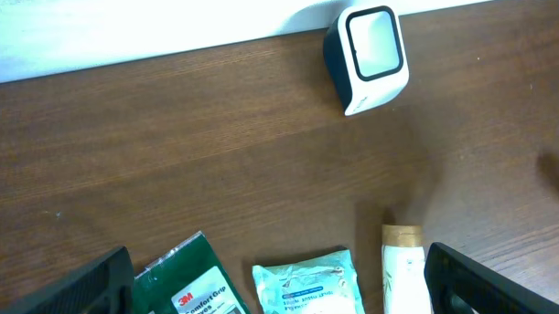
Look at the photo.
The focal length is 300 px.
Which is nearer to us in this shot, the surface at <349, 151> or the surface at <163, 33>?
surface at <163, 33>

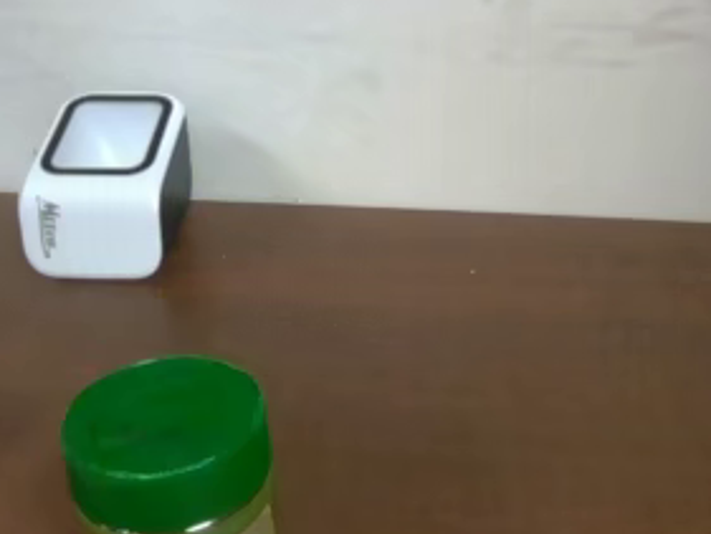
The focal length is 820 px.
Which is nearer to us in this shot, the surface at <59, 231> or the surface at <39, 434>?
surface at <39, 434>

